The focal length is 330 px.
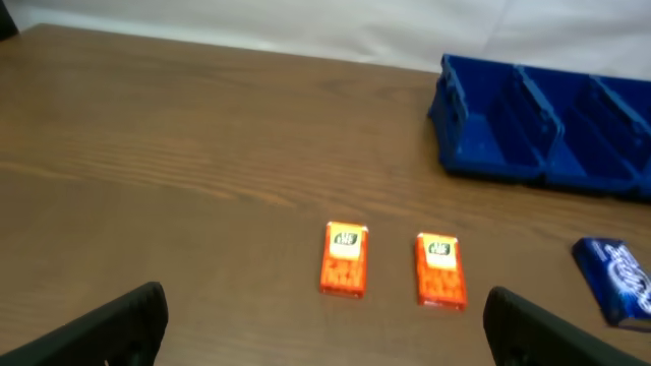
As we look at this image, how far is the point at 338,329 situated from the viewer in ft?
0.822

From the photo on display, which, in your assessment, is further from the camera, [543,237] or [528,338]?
[543,237]

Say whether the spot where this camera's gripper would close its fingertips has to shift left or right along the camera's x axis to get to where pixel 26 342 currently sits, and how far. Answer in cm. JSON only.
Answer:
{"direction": "left", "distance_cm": 20.2}

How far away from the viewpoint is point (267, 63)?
0.545 metres

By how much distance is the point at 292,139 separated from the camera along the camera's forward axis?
409 mm

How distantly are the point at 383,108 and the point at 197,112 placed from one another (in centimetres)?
25.9

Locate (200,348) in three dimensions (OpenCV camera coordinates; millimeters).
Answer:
(-84, 117, 233)

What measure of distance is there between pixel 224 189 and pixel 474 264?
25.4cm

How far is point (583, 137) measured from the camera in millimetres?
418

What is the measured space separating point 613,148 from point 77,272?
554mm

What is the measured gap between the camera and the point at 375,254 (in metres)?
0.301

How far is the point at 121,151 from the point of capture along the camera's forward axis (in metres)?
0.368

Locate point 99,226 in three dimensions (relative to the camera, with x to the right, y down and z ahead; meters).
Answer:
(-0.199, 0.039, 0.298)

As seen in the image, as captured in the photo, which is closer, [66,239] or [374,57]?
[66,239]

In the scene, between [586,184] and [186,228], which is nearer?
[186,228]

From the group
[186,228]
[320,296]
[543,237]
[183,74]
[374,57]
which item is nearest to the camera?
[320,296]

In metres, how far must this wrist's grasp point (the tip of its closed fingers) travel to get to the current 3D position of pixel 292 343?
0.167

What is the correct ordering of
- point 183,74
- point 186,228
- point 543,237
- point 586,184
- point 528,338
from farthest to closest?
point 183,74 > point 586,184 > point 543,237 > point 186,228 > point 528,338

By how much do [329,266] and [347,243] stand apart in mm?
28

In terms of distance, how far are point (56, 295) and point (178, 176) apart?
0.479 ft

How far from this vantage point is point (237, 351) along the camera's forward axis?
0.768 feet

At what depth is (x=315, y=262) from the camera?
0.950 feet

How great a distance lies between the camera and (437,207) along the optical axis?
1.141ft

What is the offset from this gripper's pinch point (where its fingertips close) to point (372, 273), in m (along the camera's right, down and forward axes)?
(0.047, 0.043, 0.190)

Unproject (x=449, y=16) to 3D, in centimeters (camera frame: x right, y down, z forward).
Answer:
(20.1, -25.7, 50.3)

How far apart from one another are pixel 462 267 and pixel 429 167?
0.466ft

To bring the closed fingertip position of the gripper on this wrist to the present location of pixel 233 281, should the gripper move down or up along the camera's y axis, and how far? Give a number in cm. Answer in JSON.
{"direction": "down", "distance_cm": 4.5}
